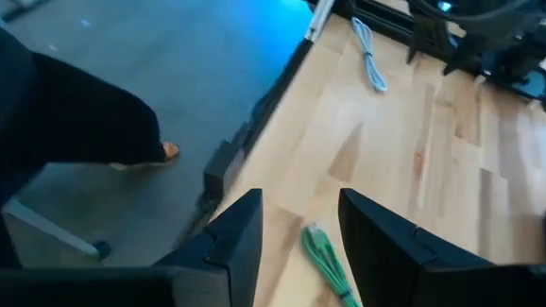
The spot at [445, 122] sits 19.8 in from the camera.
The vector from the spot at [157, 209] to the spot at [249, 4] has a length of 58.2 in.
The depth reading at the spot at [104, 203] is 46.7 in.
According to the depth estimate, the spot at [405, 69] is 22.0 in from the camera.
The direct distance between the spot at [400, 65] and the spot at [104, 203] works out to 45.1 in.
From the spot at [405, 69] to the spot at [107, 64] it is 58.5 in.
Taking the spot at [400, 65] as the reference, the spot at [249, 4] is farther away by 56.8 in.
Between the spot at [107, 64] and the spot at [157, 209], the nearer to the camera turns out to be the spot at [157, 209].
